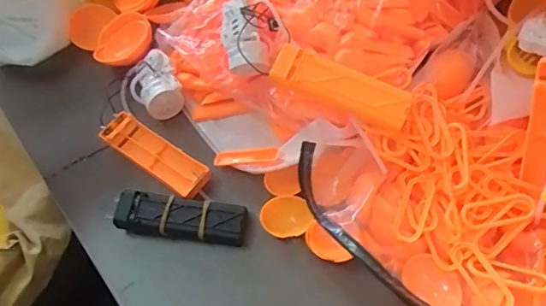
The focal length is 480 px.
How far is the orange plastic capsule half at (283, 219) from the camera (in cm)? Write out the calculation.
Endpoints: (259, 218), (313, 218)
Real size ≈ 4.7 cm
Size in the image = 313 - 259 = 54 px
Depth = focal length × real size / size in the image = 480 × 4.7 / 54 = 41.8 cm
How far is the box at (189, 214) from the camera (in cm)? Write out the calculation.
Endpoints: (116, 208), (247, 227)
Real size ≈ 11.3 cm
Size in the image = √((247 - 116)² + (227 - 208)²) = 132 px
Depth = focal length × real size / size in the image = 480 × 11.3 / 132 = 41.1 cm
